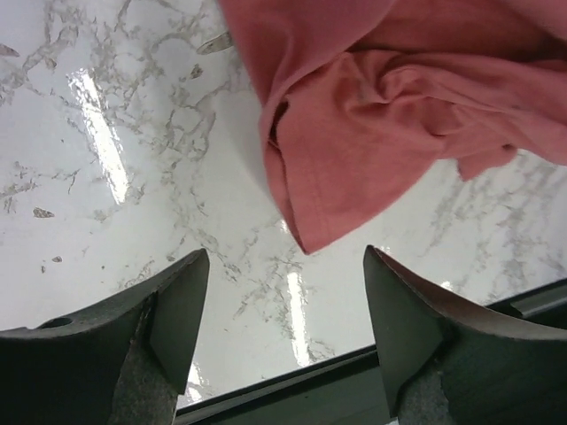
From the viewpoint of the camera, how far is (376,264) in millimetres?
129

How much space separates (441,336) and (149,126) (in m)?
0.193

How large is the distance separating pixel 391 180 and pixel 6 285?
0.263 meters

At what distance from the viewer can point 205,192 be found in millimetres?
236

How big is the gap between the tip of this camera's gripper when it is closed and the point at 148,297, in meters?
0.068

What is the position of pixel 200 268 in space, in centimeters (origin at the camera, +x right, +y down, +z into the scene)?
(-3.4, 2.1, 13.6)

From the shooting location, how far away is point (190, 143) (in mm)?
219

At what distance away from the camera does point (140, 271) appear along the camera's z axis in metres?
0.246

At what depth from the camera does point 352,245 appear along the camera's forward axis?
29.6cm

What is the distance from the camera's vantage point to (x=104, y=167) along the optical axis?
0.209m

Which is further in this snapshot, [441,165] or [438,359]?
[441,165]

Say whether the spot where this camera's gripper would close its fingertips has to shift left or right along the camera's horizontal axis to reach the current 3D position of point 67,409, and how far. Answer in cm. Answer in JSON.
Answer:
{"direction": "left", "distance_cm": 3.7}

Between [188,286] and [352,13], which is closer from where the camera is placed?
[188,286]

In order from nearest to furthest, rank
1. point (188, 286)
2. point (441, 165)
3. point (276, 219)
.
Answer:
point (188, 286)
point (276, 219)
point (441, 165)

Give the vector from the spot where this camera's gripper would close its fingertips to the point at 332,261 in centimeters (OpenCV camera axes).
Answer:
(3.9, 2.2, 14.8)

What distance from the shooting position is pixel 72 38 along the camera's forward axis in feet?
0.581

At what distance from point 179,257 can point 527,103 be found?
0.236 metres

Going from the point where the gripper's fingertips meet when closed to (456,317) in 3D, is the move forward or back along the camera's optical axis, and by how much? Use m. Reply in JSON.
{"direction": "back", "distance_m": 0.073}

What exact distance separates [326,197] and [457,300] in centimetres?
14.6

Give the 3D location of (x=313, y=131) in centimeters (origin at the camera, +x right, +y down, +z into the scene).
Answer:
(1.5, -5.0, 21.0)

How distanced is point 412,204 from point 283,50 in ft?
0.566

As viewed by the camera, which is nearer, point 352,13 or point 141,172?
point 352,13

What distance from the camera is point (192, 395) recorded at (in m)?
0.317

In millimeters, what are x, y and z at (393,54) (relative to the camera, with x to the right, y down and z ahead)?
(61, -93, 201)

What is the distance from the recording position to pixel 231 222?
25.2cm

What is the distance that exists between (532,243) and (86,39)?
0.437m

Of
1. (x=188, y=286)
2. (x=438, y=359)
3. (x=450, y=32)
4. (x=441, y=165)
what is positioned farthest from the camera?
(x=441, y=165)
